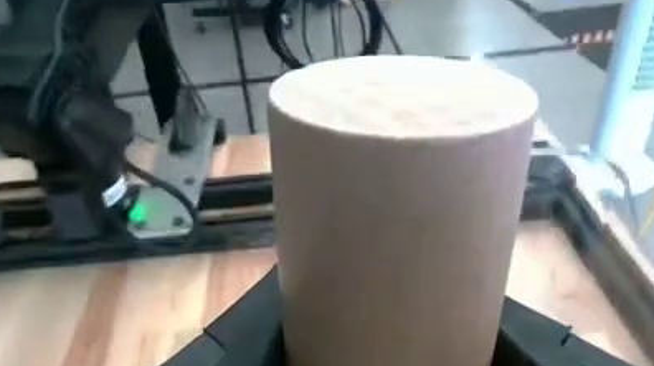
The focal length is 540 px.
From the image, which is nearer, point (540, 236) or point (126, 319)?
point (126, 319)

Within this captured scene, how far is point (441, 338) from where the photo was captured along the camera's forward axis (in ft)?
0.219

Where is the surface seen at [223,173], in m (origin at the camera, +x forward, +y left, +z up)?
(0.486, 0.093, 0.008)

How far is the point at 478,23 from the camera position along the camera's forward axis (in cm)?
321.4

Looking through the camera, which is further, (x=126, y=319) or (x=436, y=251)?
(x=126, y=319)

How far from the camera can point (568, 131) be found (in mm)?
2162

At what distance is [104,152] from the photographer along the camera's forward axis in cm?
37.7

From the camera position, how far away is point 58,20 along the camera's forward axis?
1.167 feet

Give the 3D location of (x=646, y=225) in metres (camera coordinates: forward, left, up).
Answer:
(1.617, -0.968, -0.128)

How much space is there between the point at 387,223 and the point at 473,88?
0.022 metres

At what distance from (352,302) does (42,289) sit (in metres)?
0.399

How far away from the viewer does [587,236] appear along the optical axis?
15.02 inches

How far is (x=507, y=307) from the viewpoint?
3.29 inches

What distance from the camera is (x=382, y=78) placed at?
0.072 metres

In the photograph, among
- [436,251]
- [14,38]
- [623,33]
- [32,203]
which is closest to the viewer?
[436,251]

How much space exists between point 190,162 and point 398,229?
43.1 cm

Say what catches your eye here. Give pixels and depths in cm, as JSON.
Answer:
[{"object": "tan cylinder", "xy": [398, 229], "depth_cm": 6.0}]

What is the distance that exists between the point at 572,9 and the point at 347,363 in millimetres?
3731
